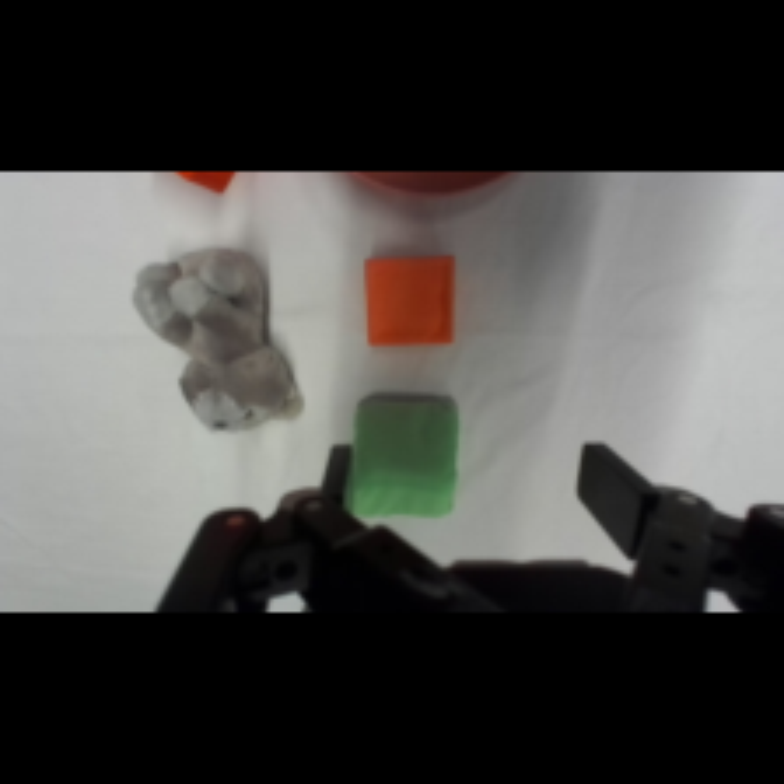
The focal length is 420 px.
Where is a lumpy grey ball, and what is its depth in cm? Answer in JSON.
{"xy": [218, 337], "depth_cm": 28.1}
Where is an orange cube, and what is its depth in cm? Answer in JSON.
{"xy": [411, 299], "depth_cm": 27.0}
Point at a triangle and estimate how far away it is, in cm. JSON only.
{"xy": [407, 456], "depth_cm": 31.4}
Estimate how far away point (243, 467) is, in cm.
36.2
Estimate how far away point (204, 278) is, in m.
0.259
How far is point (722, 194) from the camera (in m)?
0.295
